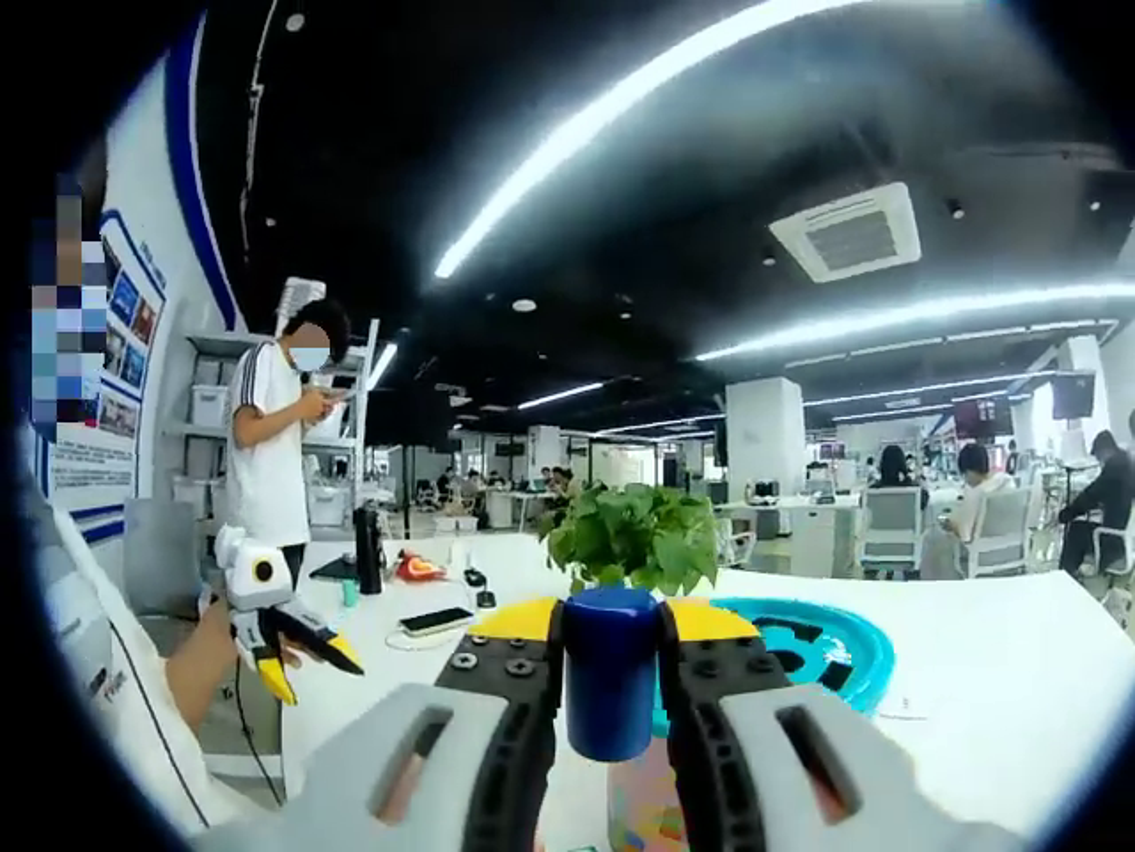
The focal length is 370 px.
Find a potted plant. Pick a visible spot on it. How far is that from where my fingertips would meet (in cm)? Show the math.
Where the fingertips would meet: pixel (629, 585), depth ≈ 12.8 cm
Potted plant: pixel (644, 536), depth ≈ 64.5 cm
Ahead = object depth - fingertip depth = 64.5 - 12.8 = 51.7 cm
Right of the fingertips ≈ 7.1 cm
Down from the fingertips ≈ 12.9 cm
Total distance = √(ahead² + right² + down²) = √(51.7² + 7.1² + 12.9²) = 53.8 cm
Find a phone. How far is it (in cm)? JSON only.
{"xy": [431, 622], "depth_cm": 64.2}
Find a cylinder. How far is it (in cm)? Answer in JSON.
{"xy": [609, 622], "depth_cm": 9.8}
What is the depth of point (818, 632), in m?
0.23
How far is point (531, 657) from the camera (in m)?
0.07
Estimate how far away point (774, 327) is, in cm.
366.0
